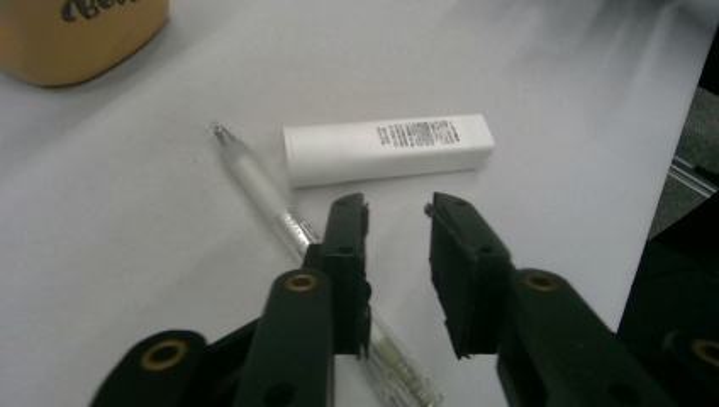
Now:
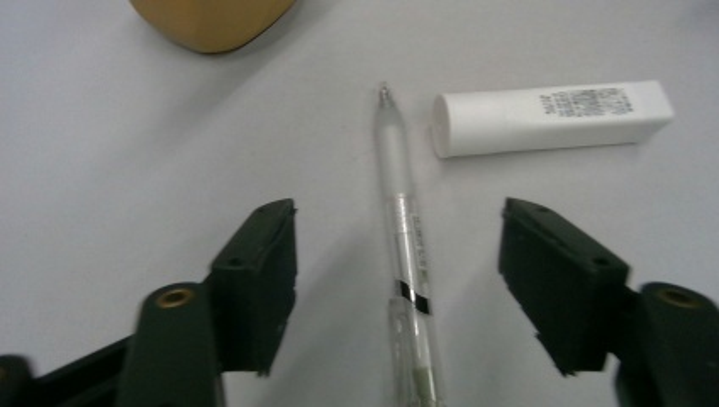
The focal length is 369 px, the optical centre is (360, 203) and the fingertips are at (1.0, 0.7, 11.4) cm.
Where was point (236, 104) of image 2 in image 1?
[78, 139]
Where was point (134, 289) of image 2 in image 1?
out of view
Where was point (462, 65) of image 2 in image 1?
[317, 100]
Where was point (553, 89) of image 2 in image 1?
[389, 121]
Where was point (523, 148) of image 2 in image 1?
[366, 177]
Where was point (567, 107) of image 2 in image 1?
[401, 138]
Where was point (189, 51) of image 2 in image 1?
[24, 84]
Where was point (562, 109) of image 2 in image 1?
[396, 140]
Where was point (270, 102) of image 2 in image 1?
[117, 137]
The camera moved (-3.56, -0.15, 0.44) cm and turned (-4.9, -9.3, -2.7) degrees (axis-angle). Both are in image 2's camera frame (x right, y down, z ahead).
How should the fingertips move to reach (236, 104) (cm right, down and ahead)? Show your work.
In image 1: (78, 139)
Lens distortion: small
With the camera's turn undone = (78, 139) rotated by (4.9, 9.3, 2.7) degrees = (163, 103)
Parallax in x = 163 - 236 = -73 px
Pixels from centre = 163 - 360 = -197 px
Depth = (focal length × move right - pixels from centre × move ahead) / parallax = (369 × (-3.56) - (-197) × 0.44) / (-73) = (-1313.64 - (-86.68)) / (-73) = -1226.96 / (-73) = 16.8 cm
Right of the camera = (x - centre x) × depth / focal length = (236 - 360) × 16.8 / 369 = -5.6 cm
Down from the camera = (y - centre y) × depth / focal length = (104 - 203) × 16.8 / 369 = -4.5 cm
From the fingertips = (right, down, depth) - fingertips = (-5.6, -4.5, 16.8) - (1.0, 0.7, 11.4) = (-6.6, -5.2, 5.4) cm
Would closing now pinch that exact spot? no
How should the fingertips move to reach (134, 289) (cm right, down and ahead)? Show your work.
In image 1: out of view, so can't triangulate
Estimated depth ≈ 13.2 cm
Right of the camera = (x - centre x) × depth / focal length = (134 - 360) × 13.2 / 369 = -8.1 cm
Down from the camera = (y - centre y) × depth / focal length = (289 - 203) × 13.2 / 369 = 3.1 cm
From the fingertips = (right, down, depth) - fingertips = (-8.1, 3.1, 13.2) - (1.0, 0.7, 11.4) = (-9.1, 2.4, 1.8) cm
Would closing now pinch that exact spot? no
